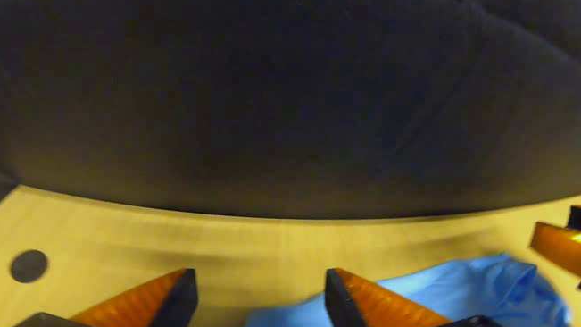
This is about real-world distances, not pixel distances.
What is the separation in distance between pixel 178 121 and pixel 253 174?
79 mm

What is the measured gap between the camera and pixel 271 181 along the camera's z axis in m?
0.233

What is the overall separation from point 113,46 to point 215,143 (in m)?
0.098

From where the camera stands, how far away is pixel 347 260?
269 mm

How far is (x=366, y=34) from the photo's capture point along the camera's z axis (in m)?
0.123

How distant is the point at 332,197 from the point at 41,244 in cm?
31.9

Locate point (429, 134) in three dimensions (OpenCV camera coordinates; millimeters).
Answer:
(98, -22, 186)

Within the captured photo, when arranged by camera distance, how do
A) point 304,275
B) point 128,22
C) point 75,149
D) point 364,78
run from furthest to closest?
point 304,275
point 75,149
point 364,78
point 128,22

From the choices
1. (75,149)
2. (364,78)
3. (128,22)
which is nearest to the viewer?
(128,22)

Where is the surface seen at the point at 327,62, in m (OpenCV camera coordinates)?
(0.019, -0.057, 0.137)

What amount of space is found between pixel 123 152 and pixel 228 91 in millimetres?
110

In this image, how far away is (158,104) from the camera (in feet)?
0.513

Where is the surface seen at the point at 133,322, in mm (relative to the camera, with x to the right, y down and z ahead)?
(-58, 70, 82)

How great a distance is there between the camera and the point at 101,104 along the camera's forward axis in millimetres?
152

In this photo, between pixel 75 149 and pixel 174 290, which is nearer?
pixel 174 290

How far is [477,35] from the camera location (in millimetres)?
117

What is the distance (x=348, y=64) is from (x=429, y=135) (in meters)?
0.091

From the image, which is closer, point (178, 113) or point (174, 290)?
point (174, 290)

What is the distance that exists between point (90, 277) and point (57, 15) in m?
0.252

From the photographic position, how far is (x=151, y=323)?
0.276ft

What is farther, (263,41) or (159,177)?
(159,177)

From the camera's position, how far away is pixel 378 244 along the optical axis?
0.285 m

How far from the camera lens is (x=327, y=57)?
0.441 feet
